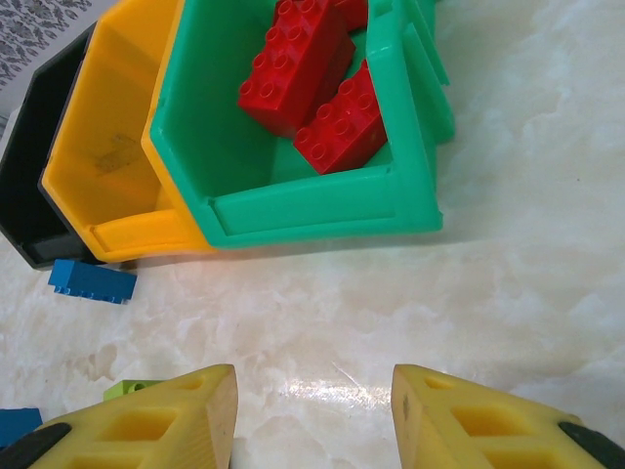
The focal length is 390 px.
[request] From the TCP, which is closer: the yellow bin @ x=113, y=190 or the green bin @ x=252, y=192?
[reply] green bin
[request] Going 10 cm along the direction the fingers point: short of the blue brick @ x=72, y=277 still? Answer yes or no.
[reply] yes
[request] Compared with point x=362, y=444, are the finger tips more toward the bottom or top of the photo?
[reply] top
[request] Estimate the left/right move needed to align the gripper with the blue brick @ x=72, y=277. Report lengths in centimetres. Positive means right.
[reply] -16.4
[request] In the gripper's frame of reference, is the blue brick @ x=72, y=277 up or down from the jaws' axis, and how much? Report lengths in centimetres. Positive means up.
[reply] -6.5
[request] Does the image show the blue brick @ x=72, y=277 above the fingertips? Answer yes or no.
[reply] yes
